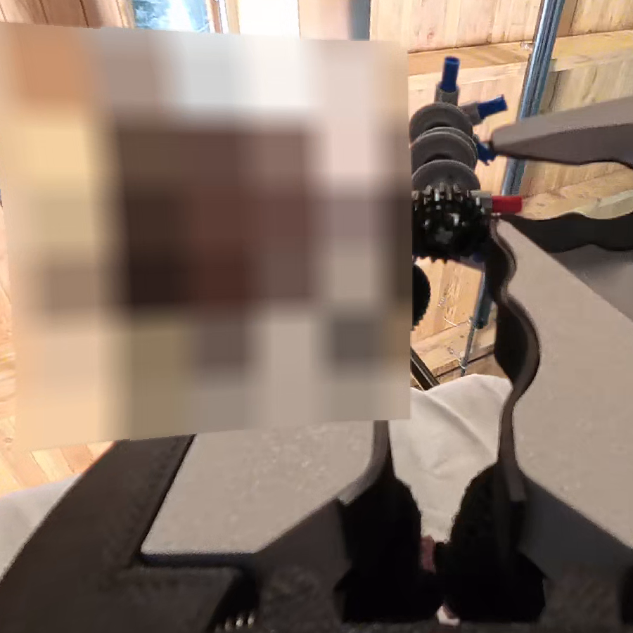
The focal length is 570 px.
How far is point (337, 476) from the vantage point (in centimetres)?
7.4

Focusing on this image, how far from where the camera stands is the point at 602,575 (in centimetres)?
5.6

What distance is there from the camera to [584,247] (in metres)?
0.170

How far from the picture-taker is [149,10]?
173.6 cm

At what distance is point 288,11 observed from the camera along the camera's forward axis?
207.4 cm
